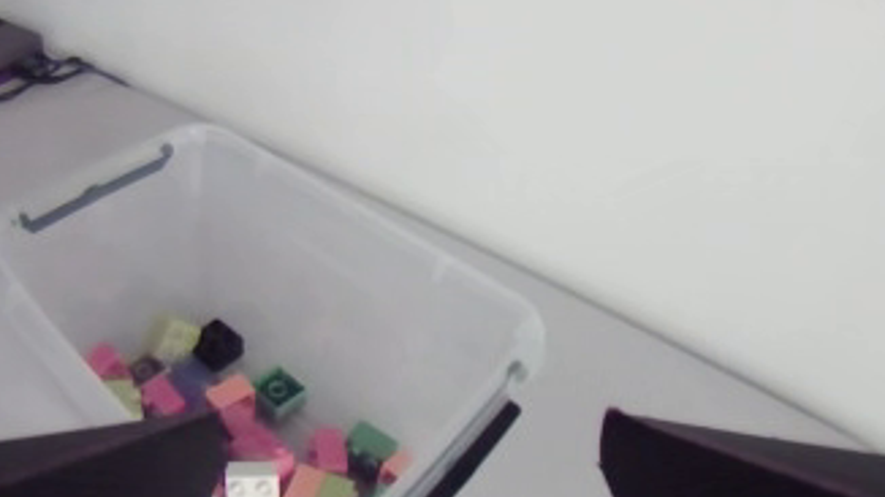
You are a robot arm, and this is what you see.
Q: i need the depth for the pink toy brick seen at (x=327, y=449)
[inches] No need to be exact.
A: 15 inches
